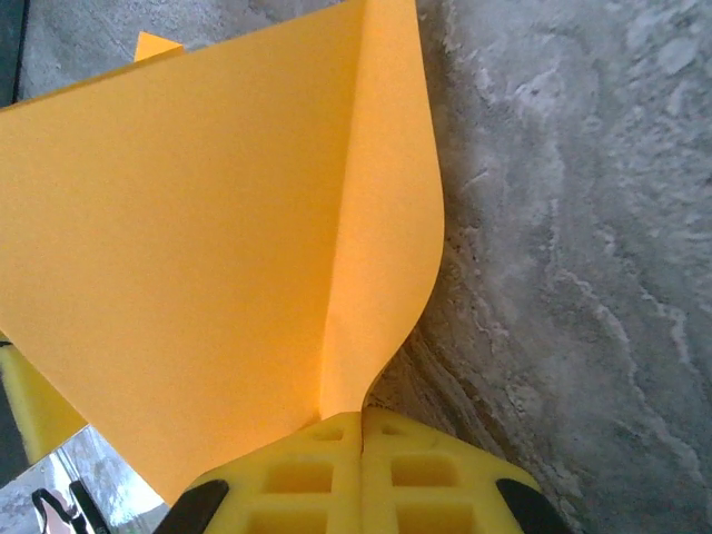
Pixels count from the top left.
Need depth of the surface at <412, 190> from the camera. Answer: 0.083 m
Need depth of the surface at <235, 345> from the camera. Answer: 0.106 m
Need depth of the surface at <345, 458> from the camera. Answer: 0.069 m
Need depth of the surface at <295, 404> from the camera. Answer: 0.112 m
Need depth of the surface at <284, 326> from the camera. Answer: 0.106 m
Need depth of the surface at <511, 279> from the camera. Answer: 0.077 m
